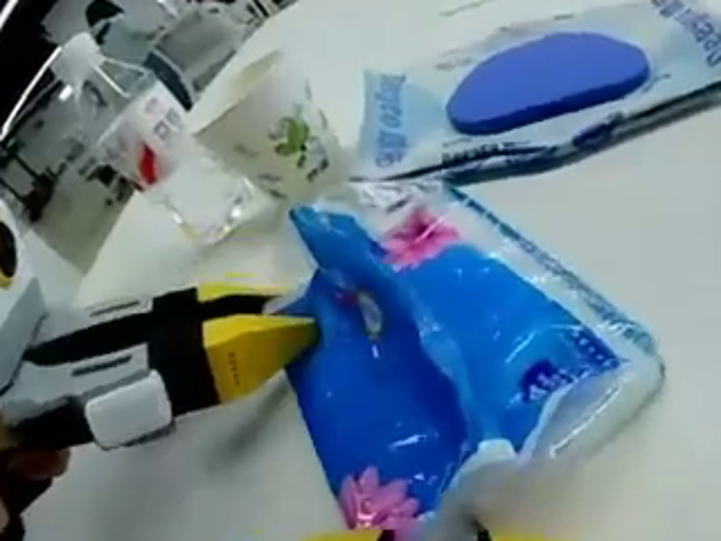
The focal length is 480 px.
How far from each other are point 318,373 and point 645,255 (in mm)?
128

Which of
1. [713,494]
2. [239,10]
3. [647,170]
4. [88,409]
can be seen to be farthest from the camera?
[239,10]

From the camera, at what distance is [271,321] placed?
187 millimetres

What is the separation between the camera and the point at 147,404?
0.502 feet

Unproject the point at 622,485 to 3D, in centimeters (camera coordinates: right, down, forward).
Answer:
(7.0, 5.7, 10.4)

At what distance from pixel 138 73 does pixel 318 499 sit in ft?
0.899

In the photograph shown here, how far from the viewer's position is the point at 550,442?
111 mm

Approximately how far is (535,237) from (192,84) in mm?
3005

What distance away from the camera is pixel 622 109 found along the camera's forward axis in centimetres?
18.0

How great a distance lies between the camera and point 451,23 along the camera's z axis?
1.225ft

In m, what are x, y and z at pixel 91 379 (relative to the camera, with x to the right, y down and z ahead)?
(-0.099, 0.036, 0.149)

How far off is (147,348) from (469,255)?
0.124 meters

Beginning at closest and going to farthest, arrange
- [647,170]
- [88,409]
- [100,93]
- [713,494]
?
[713,494] → [88,409] → [647,170] → [100,93]

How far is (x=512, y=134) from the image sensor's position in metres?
0.216

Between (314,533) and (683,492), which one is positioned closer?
(683,492)

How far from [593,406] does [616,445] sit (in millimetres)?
16

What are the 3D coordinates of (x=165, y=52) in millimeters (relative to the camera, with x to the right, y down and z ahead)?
(-1240, -1361, 2564)

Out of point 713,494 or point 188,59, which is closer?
point 713,494

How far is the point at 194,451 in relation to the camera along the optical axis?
0.210 metres

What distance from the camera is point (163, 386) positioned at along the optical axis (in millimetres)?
155

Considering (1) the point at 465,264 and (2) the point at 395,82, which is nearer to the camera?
(1) the point at 465,264

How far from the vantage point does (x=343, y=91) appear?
38.5 cm

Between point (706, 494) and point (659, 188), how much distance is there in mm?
117
